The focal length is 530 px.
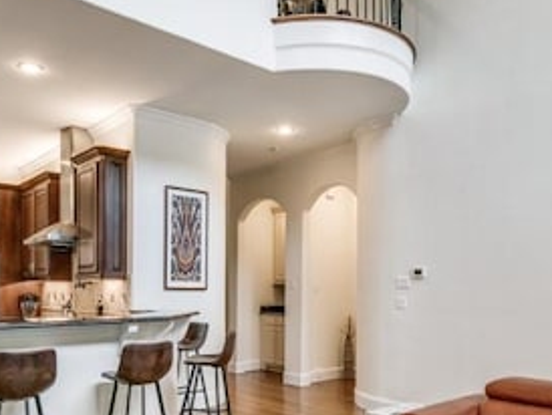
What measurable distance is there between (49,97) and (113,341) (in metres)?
2.49

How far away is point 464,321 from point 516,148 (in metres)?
1.46

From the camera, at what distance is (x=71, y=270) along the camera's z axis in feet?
18.3

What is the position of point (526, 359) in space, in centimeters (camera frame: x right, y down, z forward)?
(194, 122, 417)

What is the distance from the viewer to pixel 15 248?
6573 millimetres

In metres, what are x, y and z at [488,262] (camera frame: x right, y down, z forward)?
(1.72, 0.50, 4.51)

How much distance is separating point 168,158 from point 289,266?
8.28 feet

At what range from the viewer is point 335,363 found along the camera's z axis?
24.1ft

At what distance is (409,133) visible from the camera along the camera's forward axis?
17.4ft

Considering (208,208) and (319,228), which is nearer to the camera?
(208,208)

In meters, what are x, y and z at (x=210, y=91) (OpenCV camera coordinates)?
(-0.59, -0.95, 4.71)

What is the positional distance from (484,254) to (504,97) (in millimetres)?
1266

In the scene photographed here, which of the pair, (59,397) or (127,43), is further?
(127,43)

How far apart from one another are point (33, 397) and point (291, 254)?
4517mm

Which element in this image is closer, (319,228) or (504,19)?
(504,19)

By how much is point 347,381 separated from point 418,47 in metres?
4.22

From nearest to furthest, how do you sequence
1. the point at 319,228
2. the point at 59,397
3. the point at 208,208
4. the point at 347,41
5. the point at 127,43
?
the point at 59,397, the point at 127,43, the point at 347,41, the point at 208,208, the point at 319,228

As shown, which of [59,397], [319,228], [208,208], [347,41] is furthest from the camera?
[319,228]

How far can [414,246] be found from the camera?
16.6 feet

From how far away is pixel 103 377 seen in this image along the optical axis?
3264 millimetres

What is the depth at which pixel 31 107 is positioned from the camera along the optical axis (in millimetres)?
5016

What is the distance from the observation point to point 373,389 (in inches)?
206

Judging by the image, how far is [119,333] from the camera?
344cm
